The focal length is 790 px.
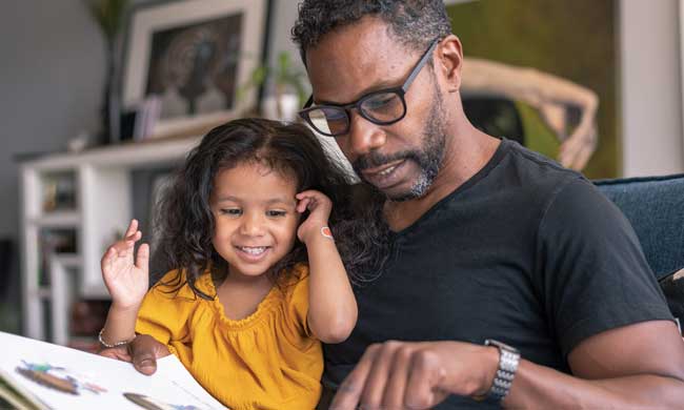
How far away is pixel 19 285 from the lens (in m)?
5.42

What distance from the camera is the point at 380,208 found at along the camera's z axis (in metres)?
1.41

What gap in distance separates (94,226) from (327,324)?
3.48 metres

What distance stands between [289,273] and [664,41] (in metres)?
2.08

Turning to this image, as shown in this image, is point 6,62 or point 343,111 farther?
point 6,62

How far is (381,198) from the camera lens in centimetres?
144

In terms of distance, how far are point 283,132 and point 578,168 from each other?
189cm

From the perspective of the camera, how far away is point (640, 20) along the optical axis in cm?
296

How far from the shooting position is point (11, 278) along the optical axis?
5426mm

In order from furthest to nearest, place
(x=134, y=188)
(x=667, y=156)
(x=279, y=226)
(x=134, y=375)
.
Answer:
1. (x=134, y=188)
2. (x=667, y=156)
3. (x=279, y=226)
4. (x=134, y=375)

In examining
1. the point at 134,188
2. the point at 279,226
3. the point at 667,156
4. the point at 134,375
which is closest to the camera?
the point at 134,375

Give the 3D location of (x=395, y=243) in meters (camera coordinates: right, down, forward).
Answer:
(0.09, 0.06, 1.29)

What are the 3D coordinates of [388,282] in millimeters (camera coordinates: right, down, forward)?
(75, 124, 1270)

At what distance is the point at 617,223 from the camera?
40.9 inches

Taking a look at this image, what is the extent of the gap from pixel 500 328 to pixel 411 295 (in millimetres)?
151

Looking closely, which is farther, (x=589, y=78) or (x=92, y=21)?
(x=92, y=21)

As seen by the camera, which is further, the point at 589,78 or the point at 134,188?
the point at 134,188

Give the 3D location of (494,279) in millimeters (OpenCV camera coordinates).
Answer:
(222, 108, 1155)

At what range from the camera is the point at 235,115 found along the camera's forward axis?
4129mm

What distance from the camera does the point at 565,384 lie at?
36.2 inches

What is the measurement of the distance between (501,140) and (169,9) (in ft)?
11.7

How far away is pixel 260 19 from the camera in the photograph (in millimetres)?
4070

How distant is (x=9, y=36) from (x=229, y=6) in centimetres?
212
